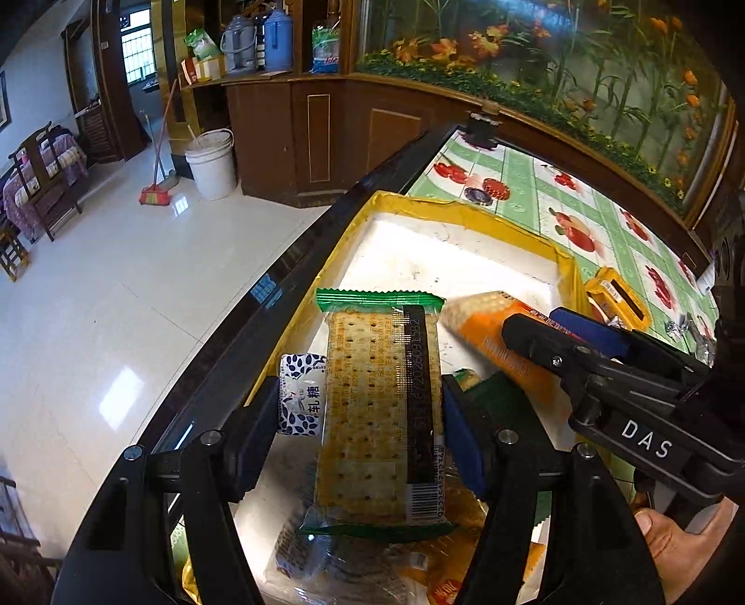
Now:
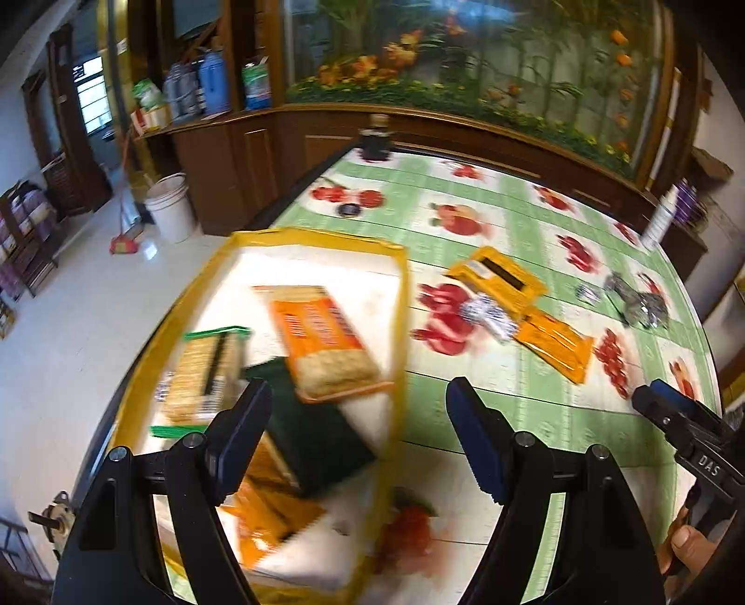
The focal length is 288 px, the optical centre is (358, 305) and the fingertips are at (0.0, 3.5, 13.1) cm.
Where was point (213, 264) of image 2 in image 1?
[356, 226]
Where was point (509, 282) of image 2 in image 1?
[633, 310]
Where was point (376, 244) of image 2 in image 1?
[548, 244]
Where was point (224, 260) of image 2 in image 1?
[363, 224]
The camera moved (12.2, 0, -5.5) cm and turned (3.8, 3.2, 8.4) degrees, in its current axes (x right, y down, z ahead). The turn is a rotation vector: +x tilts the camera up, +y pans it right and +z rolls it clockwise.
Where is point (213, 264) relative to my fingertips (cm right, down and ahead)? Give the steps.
In image 1: (356, 226)
Lens distortion: too large to triangulate
Estimated depth ≈ 26.0 cm
Right of the camera ≈ -14.6 cm
Down from the camera ≈ -4.1 cm
Offset = (right, down, depth) - fingertips = (-14.6, -4.1, 26.0) - (0.0, 3.5, 13.1) = (-14.6, -7.6, 12.9) cm
Would the fingertips close on that exact spot? no
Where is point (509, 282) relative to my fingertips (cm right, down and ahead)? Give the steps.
In image 1: (633, 310)
Lens distortion: too large to triangulate
Estimated depth ≈ 27.1 cm
Right of the camera ≈ 15.8 cm
Down from the camera ≈ -2.4 cm
Offset = (right, down, depth) - fingertips = (15.8, -2.4, 27.1) - (0.0, 3.5, 13.1) = (15.8, -5.9, 14.0) cm
Would the fingertips close on that exact spot? no
